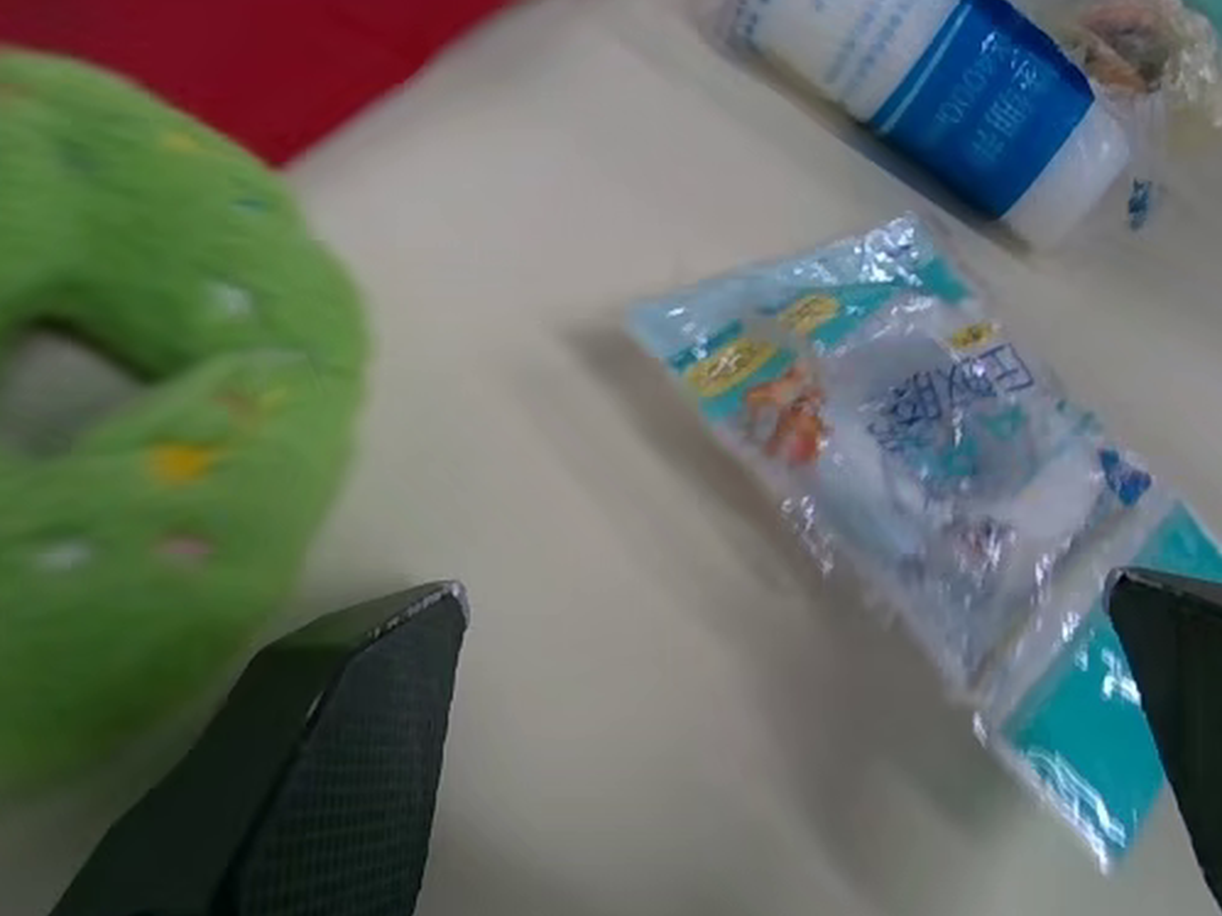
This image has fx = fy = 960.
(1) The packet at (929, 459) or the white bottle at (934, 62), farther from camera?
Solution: white bottle
